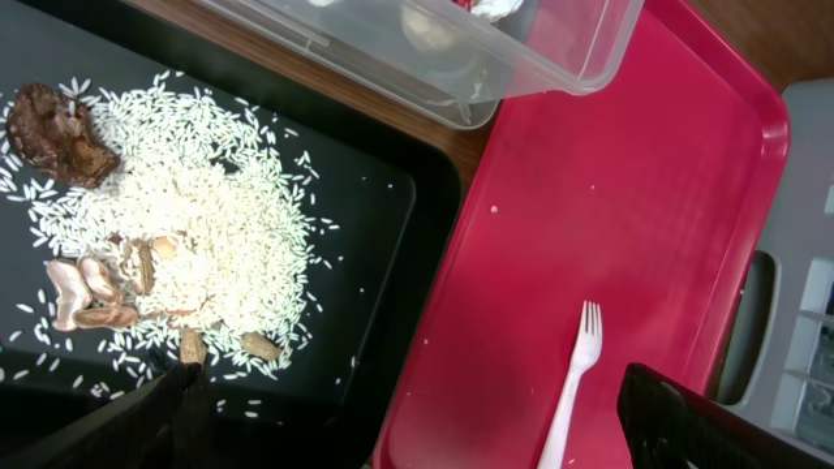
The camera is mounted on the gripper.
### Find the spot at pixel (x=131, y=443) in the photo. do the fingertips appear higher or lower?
In the photo, the fingertips appear higher than the spot at pixel (x=131, y=443).

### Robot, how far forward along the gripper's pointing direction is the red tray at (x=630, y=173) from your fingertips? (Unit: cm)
Around 24.8 cm to go.

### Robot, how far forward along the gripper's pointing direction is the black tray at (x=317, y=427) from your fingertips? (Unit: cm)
Around 10.3 cm to go.

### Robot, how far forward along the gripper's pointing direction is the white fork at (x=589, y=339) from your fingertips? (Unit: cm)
Around 18.8 cm to go.

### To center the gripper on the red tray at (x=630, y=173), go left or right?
Going by the photo, right.

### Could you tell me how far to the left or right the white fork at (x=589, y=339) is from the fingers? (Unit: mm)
It comes to 133 mm to the right.

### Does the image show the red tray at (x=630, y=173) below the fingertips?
No.

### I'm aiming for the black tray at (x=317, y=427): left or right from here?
The black tray at (x=317, y=427)? left.

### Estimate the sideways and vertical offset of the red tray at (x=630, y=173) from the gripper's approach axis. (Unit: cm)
The alignment correction needed for the red tray at (x=630, y=173) in the gripper's own frame is 16.7 cm to the right and 3.0 cm down.

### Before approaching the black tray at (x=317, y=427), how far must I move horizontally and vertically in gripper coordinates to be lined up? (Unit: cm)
It's 5.9 cm to the left and 14.0 cm down.

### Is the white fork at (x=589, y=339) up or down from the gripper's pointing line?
Shift down.

